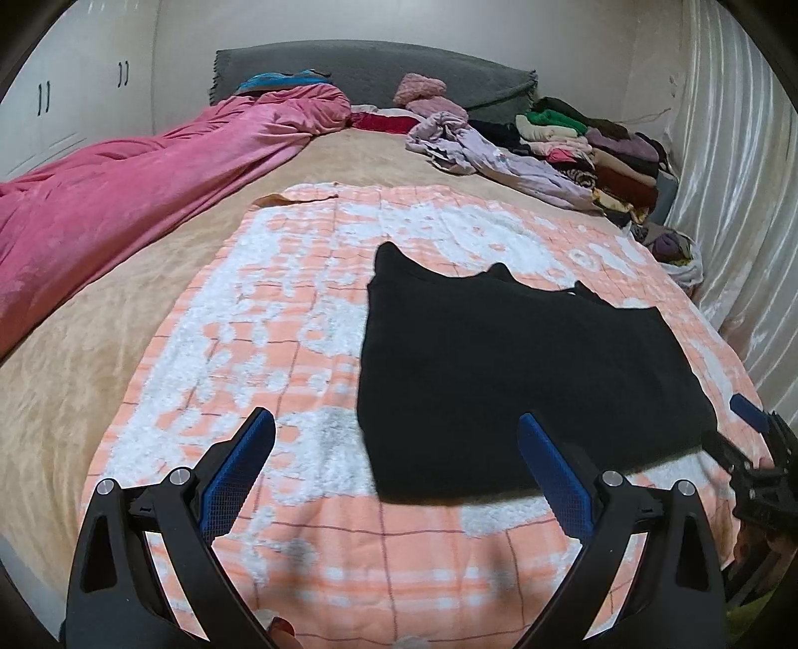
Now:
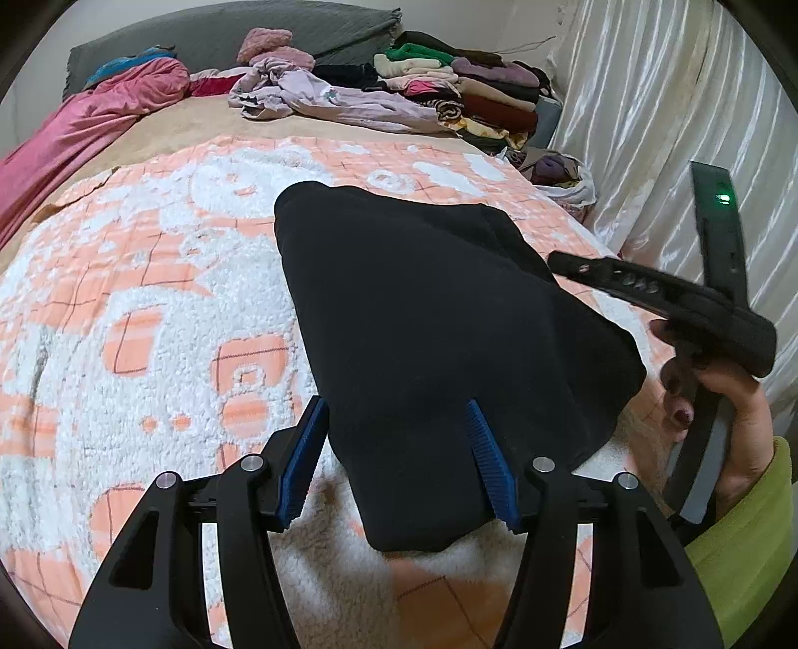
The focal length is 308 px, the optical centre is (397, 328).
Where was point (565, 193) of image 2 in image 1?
[679, 272]
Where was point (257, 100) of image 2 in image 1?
[447, 154]
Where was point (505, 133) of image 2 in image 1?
[630, 206]
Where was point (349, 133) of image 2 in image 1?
[531, 204]
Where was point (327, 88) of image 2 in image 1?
[496, 151]
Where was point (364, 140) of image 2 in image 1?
[546, 213]
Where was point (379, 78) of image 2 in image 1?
[522, 140]
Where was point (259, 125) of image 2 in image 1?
[453, 178]
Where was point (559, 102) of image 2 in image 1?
[675, 178]
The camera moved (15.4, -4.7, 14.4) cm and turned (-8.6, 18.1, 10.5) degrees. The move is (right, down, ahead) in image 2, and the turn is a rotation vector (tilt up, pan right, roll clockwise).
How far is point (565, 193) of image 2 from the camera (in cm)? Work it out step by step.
In image 1: (679, 272)
Lens distortion: too large to triangulate
Depth ≈ 116.5 cm
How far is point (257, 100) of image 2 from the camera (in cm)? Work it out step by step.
In image 1: (447, 154)
Lens distortion: too large to triangulate
Depth ≈ 55.2 cm
